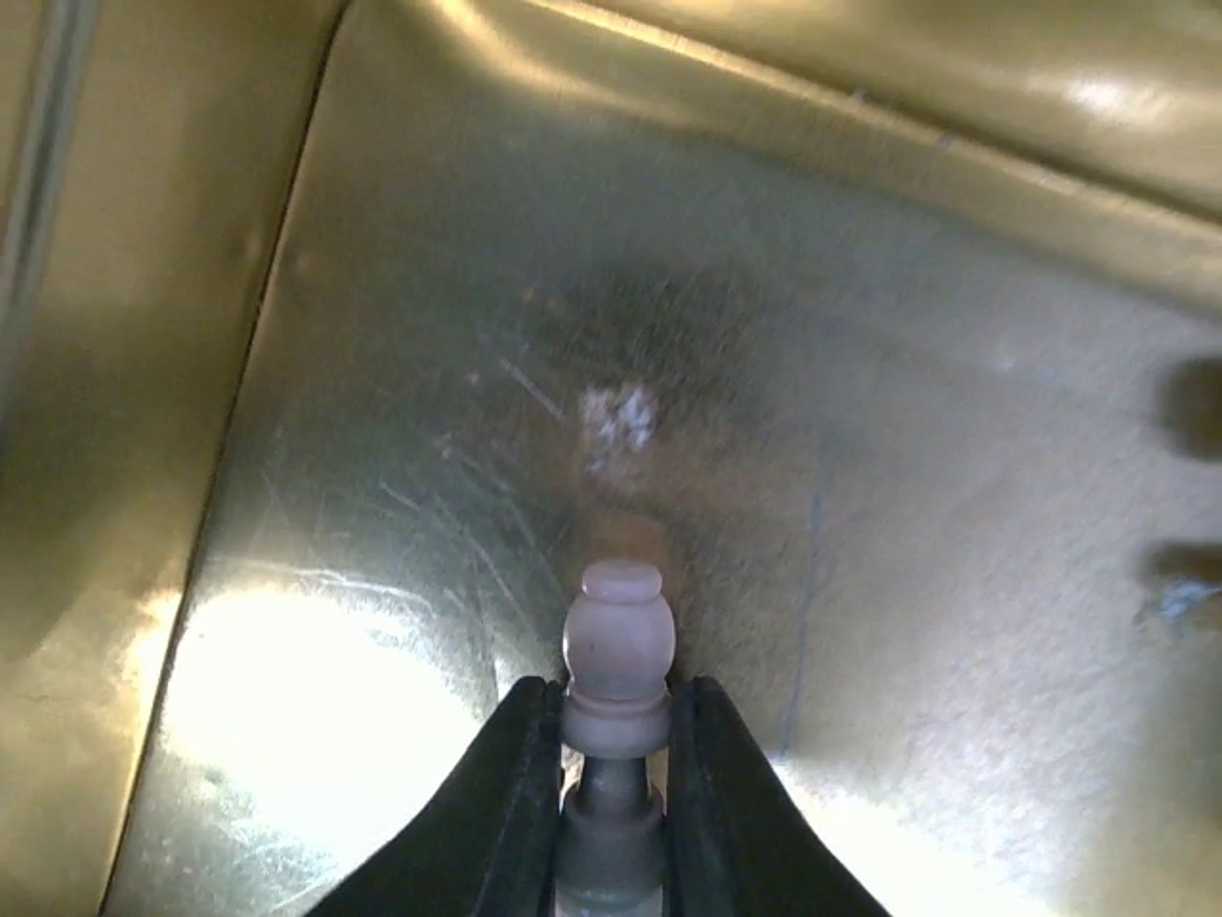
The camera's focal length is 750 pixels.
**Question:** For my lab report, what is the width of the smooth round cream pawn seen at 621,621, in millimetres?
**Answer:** 13 mm.

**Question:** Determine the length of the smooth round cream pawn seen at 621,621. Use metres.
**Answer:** 0.024 m.

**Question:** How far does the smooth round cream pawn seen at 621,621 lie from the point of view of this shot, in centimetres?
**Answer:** 9.0 cm.

